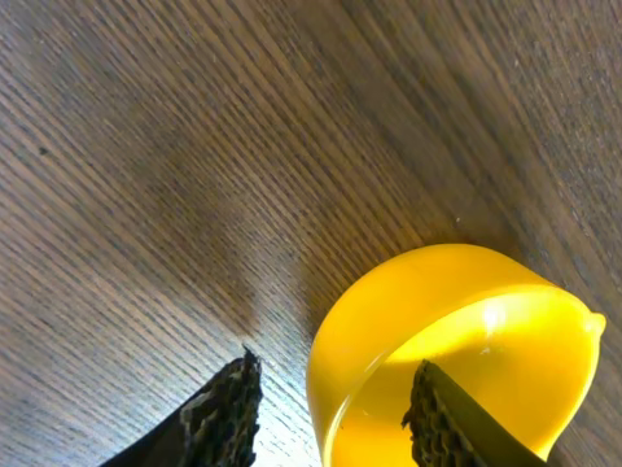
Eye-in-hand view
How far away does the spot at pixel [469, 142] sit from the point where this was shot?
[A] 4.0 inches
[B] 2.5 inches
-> A
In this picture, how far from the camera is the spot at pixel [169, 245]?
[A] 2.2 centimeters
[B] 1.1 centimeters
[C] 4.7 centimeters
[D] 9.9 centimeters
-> D
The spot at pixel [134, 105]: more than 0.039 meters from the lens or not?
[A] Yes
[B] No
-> A
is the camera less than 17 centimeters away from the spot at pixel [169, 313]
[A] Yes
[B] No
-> A
